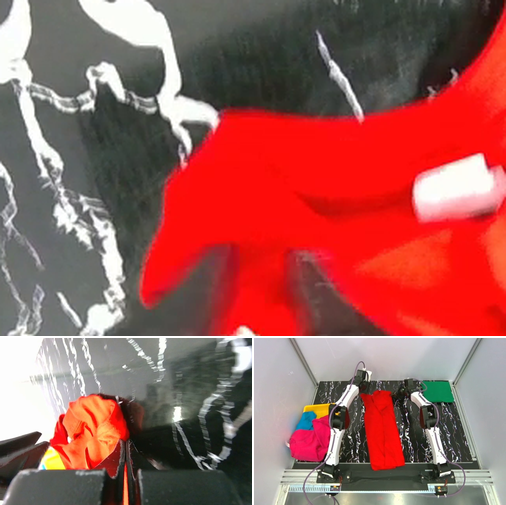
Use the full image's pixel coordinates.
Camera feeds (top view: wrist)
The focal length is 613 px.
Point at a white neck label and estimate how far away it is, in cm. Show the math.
Location: (461, 188)
Endpoints: (450, 162), (468, 218)
Apparent span = sqrt((468 - 450)**2 + (218 - 162)**2) = 59 px
Actual span ~ 1.6 cm
Distance = focal length * actual span / apparent span = 613 * 1.6 / 59 = 16.6 cm
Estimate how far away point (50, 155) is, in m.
0.207
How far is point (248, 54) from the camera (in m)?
0.194
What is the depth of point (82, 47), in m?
0.200
